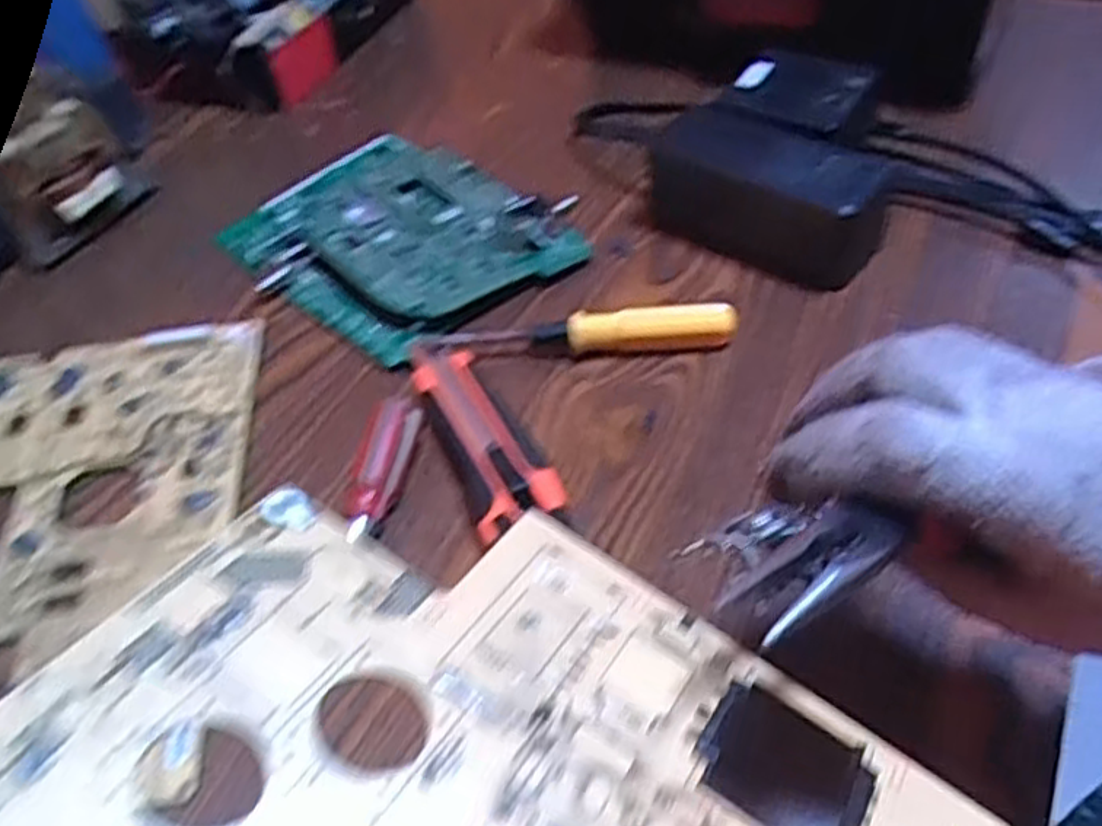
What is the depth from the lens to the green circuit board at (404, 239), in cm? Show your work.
Opposite edges: (220, 234), (591, 255)
Actual size across the line of sight ≈ 22.1 cm
Size in the image = √((591 - 220)² + (255 - 234)²) = 372 px
Focal length ≈ 920 px
Distance from the camera = focal length × actual size / size in the image = 920 × 22.1 / 372 = 54.7 cm
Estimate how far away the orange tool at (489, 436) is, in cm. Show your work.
Opposite edges: (417, 350), (499, 538)
Actual size across the line of sight ≈ 9.9 cm
Size in the image = √((499 - 417)² + (538 - 350)²) = 205 px
Distance from the camera = focal length × actual size / size in the image = 920 × 9.9 / 205 = 44.4 cm
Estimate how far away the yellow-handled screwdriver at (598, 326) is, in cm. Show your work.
Opposite edges: (419, 347), (738, 328)
Actual size across the line of sight ≈ 16.7 cm
Size in the image = √((738 - 419)² + (347 - 328)²) = 320 px
Distance from the camera = focal length × actual size / size in the image = 920 × 16.7 / 320 = 48.0 cm
